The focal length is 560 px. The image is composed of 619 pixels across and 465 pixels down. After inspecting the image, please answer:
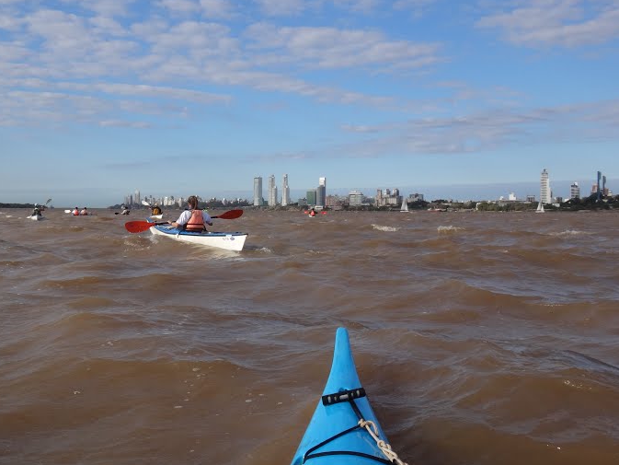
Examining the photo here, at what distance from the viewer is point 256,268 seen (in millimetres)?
11855

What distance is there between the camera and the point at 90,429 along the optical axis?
3.69 meters

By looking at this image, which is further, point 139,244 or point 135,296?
point 139,244

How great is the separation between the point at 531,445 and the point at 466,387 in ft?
3.07

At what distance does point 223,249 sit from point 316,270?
175 inches

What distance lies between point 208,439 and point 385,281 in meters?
6.89

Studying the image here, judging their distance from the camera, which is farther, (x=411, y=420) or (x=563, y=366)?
(x=563, y=366)

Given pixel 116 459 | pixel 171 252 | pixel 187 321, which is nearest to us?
pixel 116 459

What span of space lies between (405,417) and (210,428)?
1.37 meters

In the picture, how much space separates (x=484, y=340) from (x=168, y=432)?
3625 mm

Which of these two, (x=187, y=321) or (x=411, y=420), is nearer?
(x=411, y=420)

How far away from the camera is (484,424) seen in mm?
3908

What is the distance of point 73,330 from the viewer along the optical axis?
5.89 meters

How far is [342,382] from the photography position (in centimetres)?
364

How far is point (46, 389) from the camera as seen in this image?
14.1 ft

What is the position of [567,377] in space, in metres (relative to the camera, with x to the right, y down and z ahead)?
(2.03, 1.16, 4.78)

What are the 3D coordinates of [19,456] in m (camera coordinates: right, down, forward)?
(-1.77, 1.37, 3.29)

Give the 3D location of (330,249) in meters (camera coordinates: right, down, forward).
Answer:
(0.58, 0.51, 16.62)

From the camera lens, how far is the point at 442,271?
11770mm

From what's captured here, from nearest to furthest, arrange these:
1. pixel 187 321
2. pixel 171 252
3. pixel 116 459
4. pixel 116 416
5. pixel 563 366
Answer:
pixel 116 459, pixel 116 416, pixel 563 366, pixel 187 321, pixel 171 252

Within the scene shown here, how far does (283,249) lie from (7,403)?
1283 cm

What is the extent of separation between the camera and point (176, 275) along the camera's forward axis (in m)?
10.3

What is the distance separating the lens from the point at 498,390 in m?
4.53
